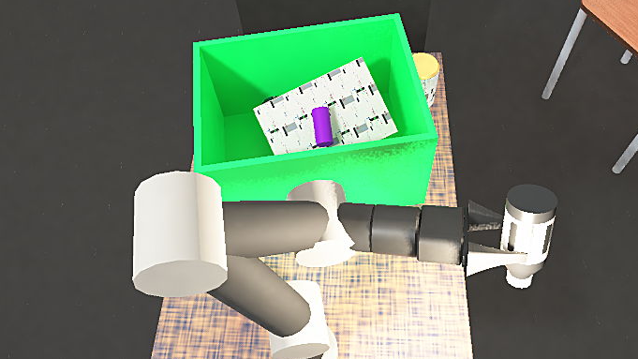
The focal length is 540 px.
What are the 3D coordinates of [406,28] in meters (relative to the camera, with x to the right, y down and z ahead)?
(0.266, -0.460, 1.623)

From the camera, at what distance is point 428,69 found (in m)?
1.09

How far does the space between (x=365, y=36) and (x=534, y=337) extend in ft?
3.54

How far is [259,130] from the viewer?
117.2 centimetres

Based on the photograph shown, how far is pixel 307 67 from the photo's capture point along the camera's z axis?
1103mm

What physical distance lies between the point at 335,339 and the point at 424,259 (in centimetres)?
31.6

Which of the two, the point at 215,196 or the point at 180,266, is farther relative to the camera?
the point at 215,196

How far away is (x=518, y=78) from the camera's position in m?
2.12

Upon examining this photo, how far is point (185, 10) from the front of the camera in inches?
96.57

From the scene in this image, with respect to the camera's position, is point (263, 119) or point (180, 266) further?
point (263, 119)

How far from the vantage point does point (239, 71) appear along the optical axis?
3.560ft

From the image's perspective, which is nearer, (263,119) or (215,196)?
(215,196)

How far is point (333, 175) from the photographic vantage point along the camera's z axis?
0.93m

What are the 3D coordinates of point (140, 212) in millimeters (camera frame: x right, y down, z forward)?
(-157, 29, 470)

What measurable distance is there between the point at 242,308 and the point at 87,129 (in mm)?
1772

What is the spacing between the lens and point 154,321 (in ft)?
5.57

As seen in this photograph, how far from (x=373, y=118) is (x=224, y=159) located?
1.077 ft
